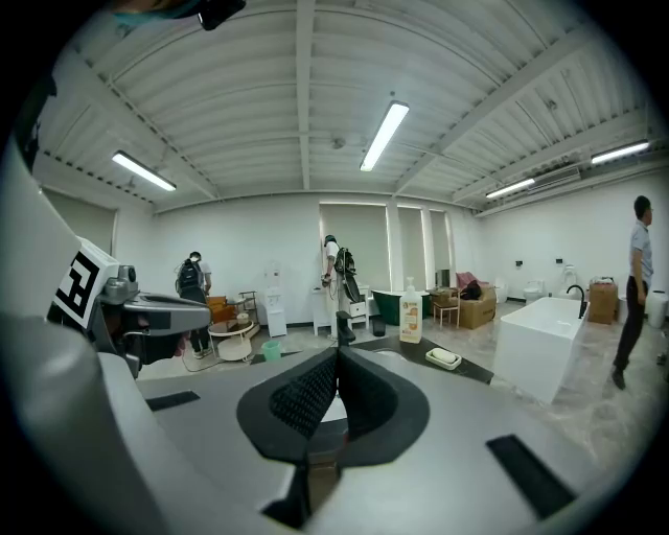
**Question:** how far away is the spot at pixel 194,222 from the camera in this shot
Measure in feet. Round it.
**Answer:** Roughly 9 ft from the viewpoint.

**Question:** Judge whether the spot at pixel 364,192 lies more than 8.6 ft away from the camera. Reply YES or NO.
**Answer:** YES

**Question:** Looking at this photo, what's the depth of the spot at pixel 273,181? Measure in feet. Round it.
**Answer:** Around 10 ft.

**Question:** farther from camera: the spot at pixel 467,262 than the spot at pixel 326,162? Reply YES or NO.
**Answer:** YES

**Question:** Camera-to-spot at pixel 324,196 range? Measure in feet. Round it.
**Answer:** 11 ft from the camera.

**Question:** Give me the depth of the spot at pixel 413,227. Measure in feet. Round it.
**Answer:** The spot at pixel 413,227 sits about 12 ft away.

